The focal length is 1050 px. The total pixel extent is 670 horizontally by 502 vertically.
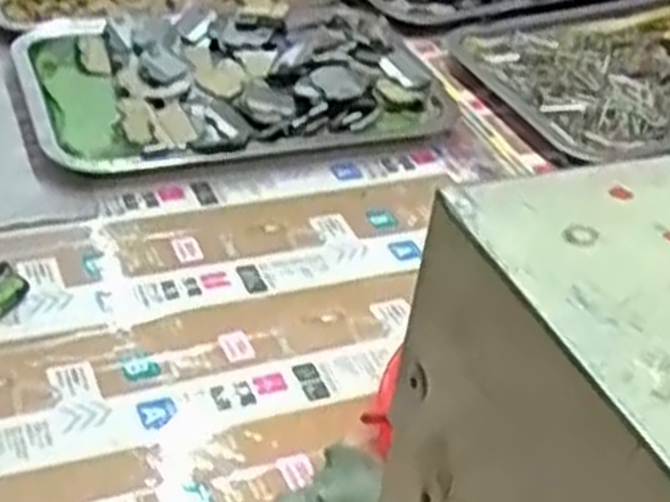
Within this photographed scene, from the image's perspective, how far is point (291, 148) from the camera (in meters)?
0.737

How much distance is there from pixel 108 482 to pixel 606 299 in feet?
1.185

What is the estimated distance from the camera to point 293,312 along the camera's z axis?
0.619 m

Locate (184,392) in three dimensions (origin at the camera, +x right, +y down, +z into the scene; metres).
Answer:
(-0.080, 0.075, 0.555)

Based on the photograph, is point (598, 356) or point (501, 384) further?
point (501, 384)

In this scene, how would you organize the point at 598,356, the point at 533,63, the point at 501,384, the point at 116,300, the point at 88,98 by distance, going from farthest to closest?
the point at 533,63 > the point at 88,98 > the point at 116,300 > the point at 501,384 > the point at 598,356

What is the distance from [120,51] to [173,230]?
21.0cm

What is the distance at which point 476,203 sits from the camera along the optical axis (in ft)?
0.707

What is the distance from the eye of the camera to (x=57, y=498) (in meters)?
0.489

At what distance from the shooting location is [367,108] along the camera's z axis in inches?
30.07

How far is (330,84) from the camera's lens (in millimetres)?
761

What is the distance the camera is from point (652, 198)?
0.740ft

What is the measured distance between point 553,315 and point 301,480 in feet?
1.141

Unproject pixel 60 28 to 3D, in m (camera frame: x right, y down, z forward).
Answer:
(-0.222, -0.180, 0.840)

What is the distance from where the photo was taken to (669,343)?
0.612ft

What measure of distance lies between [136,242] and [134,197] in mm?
47

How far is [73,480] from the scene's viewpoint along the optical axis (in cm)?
50.1

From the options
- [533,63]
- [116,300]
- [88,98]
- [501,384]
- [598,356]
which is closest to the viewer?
[598,356]

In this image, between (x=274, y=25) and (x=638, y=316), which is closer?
(x=638, y=316)

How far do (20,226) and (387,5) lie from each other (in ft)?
1.415

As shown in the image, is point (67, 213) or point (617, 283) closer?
point (617, 283)

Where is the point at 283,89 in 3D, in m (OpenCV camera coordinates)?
(-0.037, -0.118, 0.767)

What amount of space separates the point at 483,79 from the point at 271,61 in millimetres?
177
